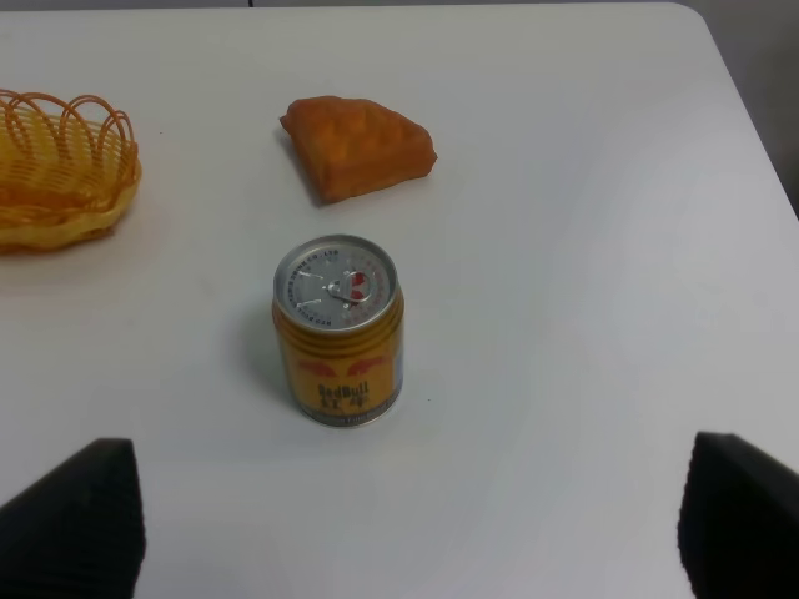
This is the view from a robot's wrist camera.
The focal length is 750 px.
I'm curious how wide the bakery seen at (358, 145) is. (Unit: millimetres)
85 millimetres
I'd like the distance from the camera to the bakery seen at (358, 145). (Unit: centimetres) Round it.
50 centimetres
